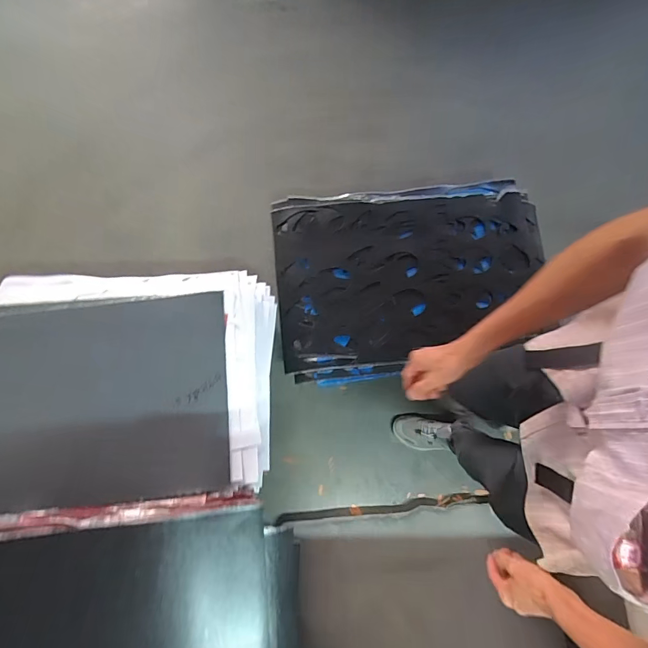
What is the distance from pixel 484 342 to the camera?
56.9cm

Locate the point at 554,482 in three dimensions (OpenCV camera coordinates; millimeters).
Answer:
(333, 230, 575)

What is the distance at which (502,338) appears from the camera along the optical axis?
0.558m

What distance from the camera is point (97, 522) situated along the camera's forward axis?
966 mm

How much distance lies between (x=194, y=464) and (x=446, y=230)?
1069mm

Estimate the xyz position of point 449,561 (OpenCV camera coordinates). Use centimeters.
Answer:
(38.8, 73.6, 122.9)

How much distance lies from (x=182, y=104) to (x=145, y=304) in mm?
1061

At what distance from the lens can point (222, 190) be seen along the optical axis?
1.567 metres

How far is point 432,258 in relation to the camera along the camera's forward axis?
1337 millimetres

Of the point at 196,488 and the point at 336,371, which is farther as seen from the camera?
the point at 336,371

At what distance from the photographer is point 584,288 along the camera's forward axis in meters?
0.476

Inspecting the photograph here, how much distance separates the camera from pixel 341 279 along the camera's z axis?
51.93 inches

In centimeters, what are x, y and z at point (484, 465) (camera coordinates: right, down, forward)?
(33.5, 29.6, 82.9)

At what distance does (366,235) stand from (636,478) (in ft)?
3.761

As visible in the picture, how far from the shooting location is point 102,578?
0.691 metres

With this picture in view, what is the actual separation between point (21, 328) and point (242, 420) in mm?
748

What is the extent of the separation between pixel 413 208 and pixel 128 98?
1.375 m

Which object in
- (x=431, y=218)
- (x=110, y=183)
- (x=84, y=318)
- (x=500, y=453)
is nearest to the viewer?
(x=500, y=453)

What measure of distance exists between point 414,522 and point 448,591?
0.735 feet

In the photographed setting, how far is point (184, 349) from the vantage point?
1.100 m

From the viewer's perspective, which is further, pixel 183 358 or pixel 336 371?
pixel 336 371

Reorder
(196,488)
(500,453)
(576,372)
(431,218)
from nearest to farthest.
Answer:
1. (576,372)
2. (500,453)
3. (196,488)
4. (431,218)

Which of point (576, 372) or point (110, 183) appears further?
point (110, 183)
